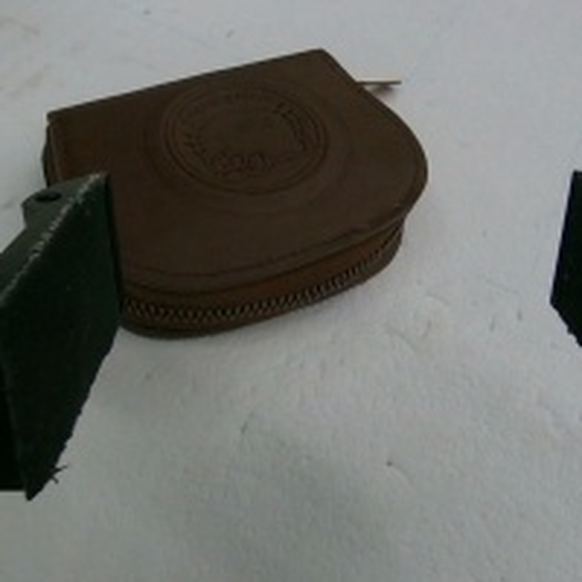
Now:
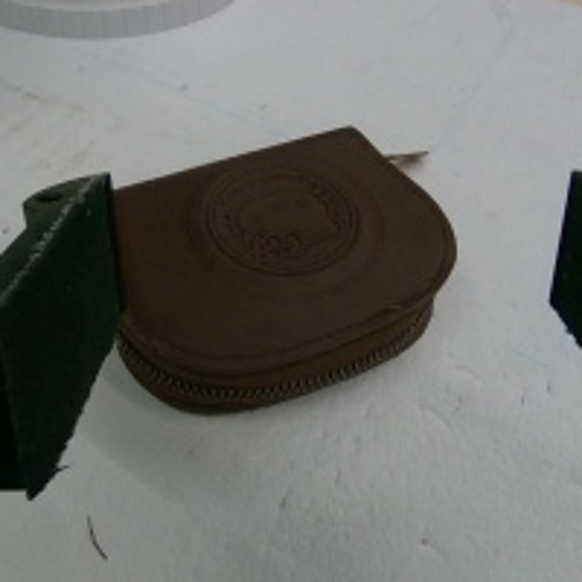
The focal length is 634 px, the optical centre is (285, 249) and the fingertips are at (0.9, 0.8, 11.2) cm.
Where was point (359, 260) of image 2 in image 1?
[326, 180]
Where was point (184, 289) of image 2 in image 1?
[141, 207]
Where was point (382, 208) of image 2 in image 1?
[352, 130]
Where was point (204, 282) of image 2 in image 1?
[163, 200]
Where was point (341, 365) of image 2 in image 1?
[306, 286]
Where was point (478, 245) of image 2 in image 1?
[450, 174]
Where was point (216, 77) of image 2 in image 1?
[181, 1]
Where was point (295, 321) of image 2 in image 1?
[258, 240]
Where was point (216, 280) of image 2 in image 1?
[176, 198]
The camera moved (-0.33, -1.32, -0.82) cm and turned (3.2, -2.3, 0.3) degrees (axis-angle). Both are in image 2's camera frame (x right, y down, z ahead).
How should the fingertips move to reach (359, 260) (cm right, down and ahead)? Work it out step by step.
Same point in image 1: (326, 180)
Lens distortion: small
With the camera's turn undone = (326, 180) rotated by (-3.2, 2.3, -0.3) degrees = (351, 215)
Parallax in y = 215 - 260 = -45 px
Pixels from centre = 215 - 249 = -34 px
Depth = (focal length · move down - pixels from centre · move ahead) / parallax = (634 · (-1.32) - (-34) · (-0.82)) / (-45) = (-836.88 - 27.88) / (-45) = -864.76 / (-45) = 19.2 cm
Right of the camera = (x - centre x) · depth / focal length = (359 - 285) · 19.2 / 634 = 2.2 cm
Down from the camera = (y - centre y) · depth / focal length = (260 - 249) · 19.2 / 634 = 0.3 cm
Offset = (right, down, depth) - fingertips = (2.2, 0.3, 19.2) - (0.9, 0.8, 11.2) = (1.3, -0.5, 8.0) cm
Between the fingers? no
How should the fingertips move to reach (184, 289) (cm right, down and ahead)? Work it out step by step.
Same point in image 1: (141, 207)
Lens distortion: small
With the camera's turn undone = (141, 207) rotated by (-3.2, 2.3, -0.3) degrees = (168, 243)
Parallax in y = 243 - 289 = -46 px
Pixels from centre = 243 - 249 = -6 px
Depth = (focal length · move down - pixels from centre · move ahead) / parallax = (634 · (-1.32) - (-6) · (-0.82)) / (-46) = (-836.88 - 4.92) / (-46) = -841.8 / (-46) = 18.3 cm
Right of the camera = (x - centre x) · depth / focal length = (184 - 285) · 18.3 / 634 = -2.9 cm
Down from the camera = (y - centre y) · depth / focal length = (289 - 249) · 18.3 / 634 = 1.2 cm
Offset = (right, down, depth) - fingertips = (-2.9, 1.2, 18.3) - (0.9, 0.8, 11.2) = (-3.8, 0.4, 7.1) cm
Between the fingers? no
